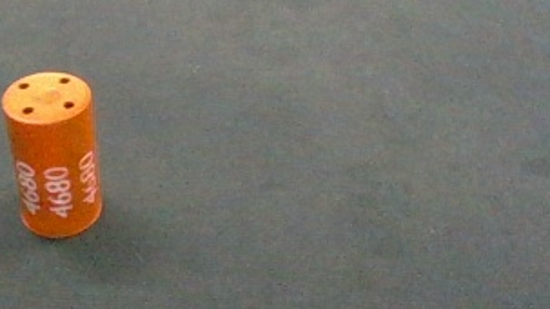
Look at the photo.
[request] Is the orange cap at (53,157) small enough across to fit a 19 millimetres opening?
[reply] no
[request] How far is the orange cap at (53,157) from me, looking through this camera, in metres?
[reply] 0.368 metres
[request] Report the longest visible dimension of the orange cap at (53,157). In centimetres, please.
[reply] 9.0 centimetres
